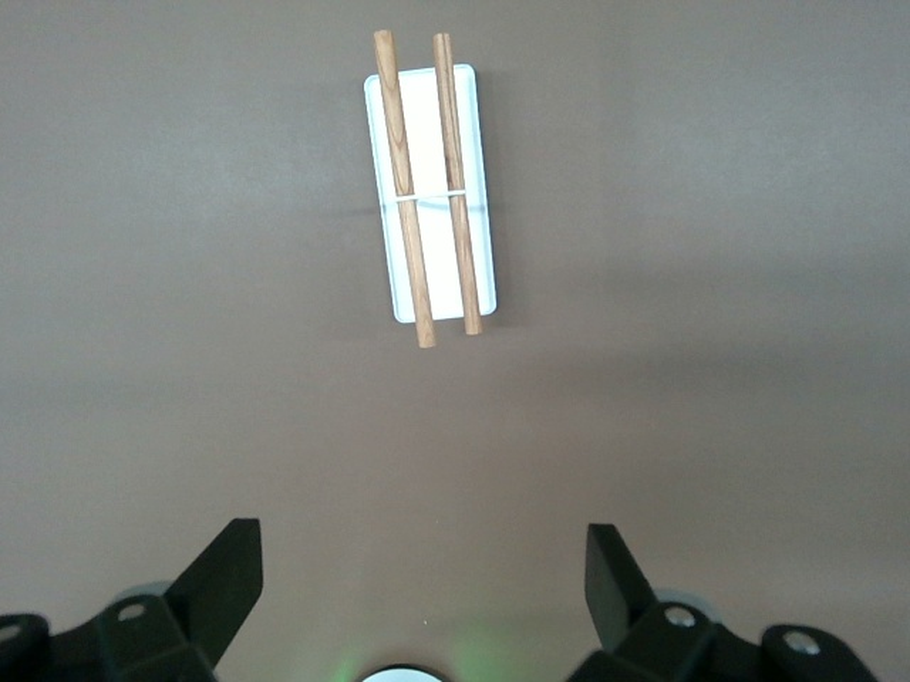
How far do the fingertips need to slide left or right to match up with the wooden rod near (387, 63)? left: 4.3cm
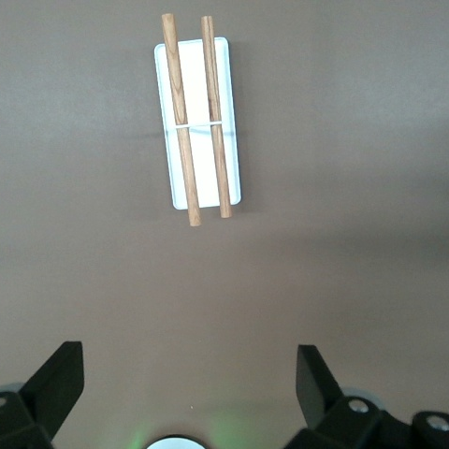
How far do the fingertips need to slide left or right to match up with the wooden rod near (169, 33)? left: 3.8cm
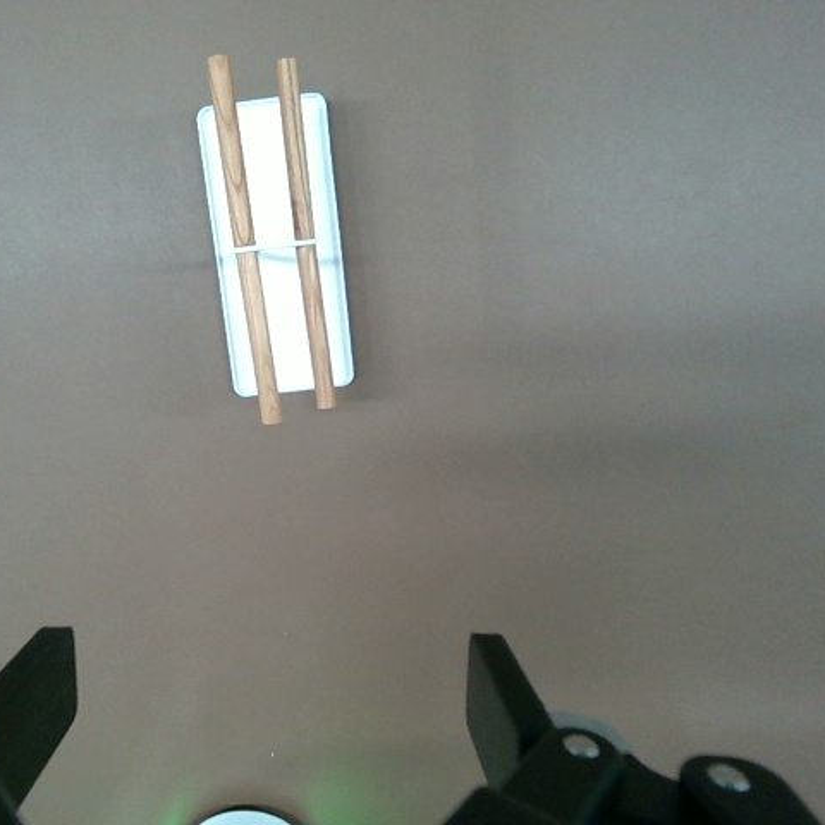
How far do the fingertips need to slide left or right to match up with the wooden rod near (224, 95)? left: 4.8cm
